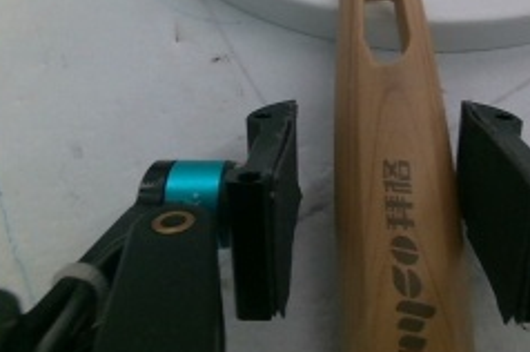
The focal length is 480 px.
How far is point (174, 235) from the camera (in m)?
0.065
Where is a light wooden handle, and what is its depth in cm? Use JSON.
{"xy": [401, 266], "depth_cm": 7.9}
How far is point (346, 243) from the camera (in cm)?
8.5
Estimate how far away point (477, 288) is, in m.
0.092
